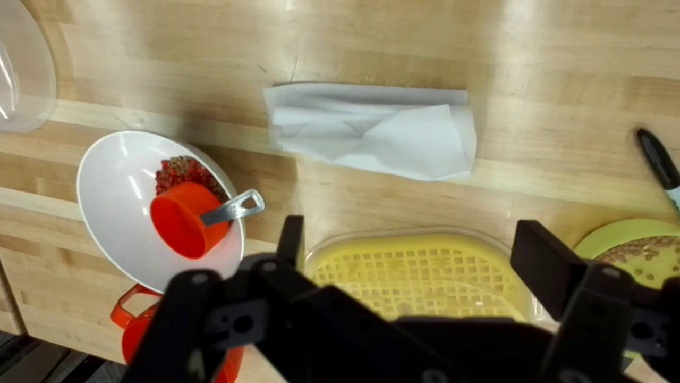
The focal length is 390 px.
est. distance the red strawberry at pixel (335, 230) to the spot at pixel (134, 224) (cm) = no red strawberry visible
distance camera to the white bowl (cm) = 40.2
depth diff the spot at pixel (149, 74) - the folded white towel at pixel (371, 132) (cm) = 5.6
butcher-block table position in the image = (404, 38)
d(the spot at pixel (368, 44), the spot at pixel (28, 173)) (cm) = 45.8
